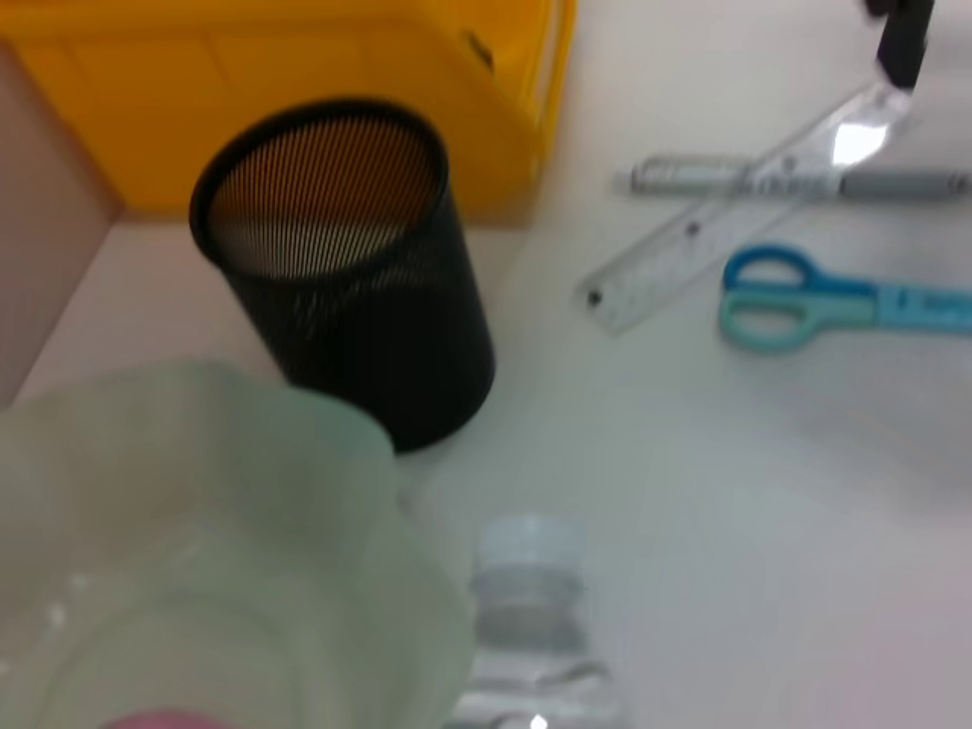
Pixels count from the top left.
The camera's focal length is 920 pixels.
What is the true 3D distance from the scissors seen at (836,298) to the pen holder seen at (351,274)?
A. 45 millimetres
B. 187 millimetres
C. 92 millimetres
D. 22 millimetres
B
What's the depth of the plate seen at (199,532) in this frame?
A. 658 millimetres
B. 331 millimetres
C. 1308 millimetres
B
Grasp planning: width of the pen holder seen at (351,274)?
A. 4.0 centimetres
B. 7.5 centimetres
B
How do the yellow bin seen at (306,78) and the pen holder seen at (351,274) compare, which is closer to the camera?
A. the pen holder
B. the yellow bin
A
